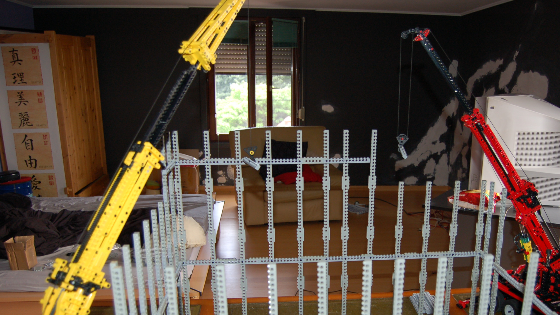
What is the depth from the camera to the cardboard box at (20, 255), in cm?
260.0
